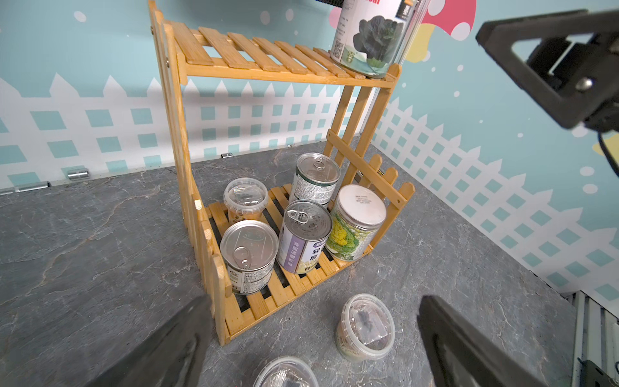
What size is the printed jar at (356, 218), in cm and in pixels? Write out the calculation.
Actual size ~ 12.5 cm
Edges: (340, 259), (368, 189)
Apparent size = sqrt((368 - 340)**2 + (259 - 189)**2) = 75 px
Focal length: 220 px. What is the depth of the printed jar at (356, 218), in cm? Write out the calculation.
Distance = focal length * actual size / apparent size = 220 * 12.5 / 75 = 36.7 cm
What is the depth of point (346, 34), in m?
0.265
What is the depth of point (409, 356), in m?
0.319
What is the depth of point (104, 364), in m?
0.233
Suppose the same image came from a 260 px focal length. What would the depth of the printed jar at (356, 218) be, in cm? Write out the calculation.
Distance = focal length * actual size / apparent size = 260 * 12.5 / 75 = 43.3 cm
